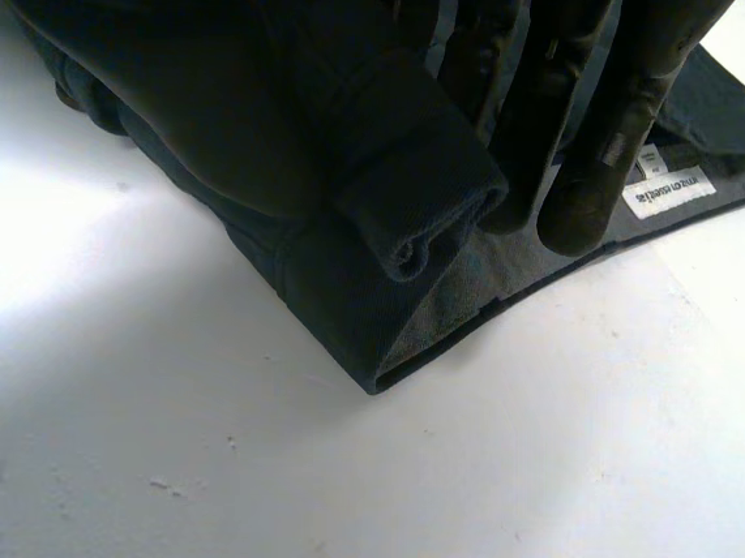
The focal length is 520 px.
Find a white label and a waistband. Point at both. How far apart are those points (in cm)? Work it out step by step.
White label: pixel (668, 192), depth: about 25.1 cm
Waistband: pixel (519, 274), depth: about 18.7 cm
Offset across the image: about 9.4 cm
Depth offset = 25.1 - 18.7 = 6.4 cm
Total distance = sqrt(offset across the image^2 + depth offset^2) = sqrt(9.4^2 + 6.4^2) = 11.4 cm
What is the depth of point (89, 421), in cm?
12.5
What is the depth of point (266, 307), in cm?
14.7
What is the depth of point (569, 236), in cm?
11.9
